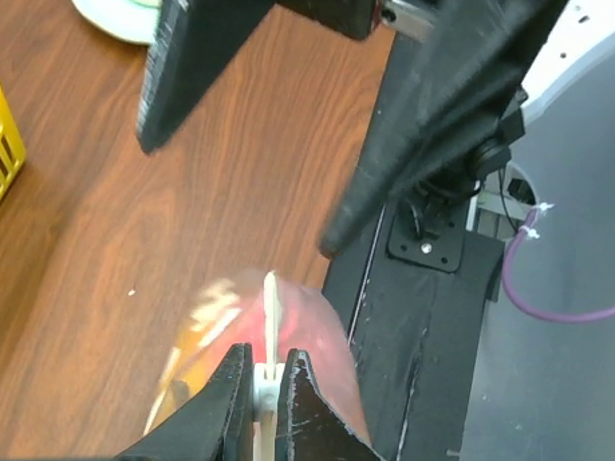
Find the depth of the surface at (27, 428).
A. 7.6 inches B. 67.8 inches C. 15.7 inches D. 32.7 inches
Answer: C
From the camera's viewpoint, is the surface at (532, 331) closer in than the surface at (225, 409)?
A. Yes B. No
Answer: B
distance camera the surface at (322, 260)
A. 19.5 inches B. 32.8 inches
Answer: A
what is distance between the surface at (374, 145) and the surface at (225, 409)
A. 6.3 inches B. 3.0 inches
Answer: B
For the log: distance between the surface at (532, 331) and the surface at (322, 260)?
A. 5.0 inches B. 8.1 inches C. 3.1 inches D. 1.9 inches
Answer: B
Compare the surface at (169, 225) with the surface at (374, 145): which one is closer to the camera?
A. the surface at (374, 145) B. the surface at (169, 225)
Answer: A
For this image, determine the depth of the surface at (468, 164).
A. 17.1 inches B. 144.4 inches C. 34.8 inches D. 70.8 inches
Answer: A
